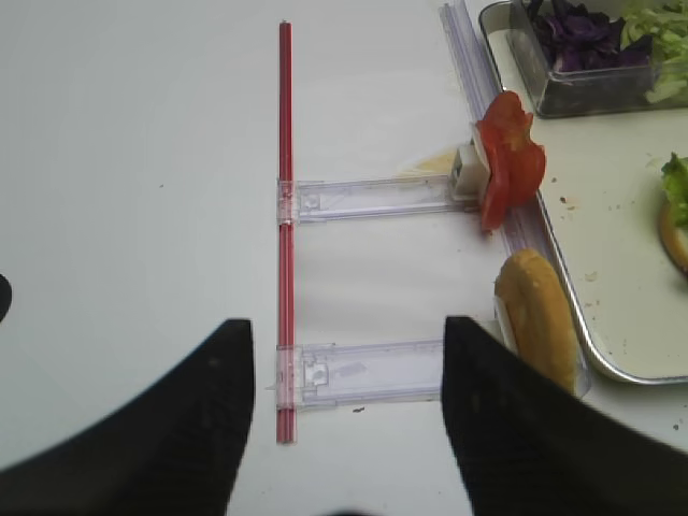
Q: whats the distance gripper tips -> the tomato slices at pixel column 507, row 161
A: 27.7 cm
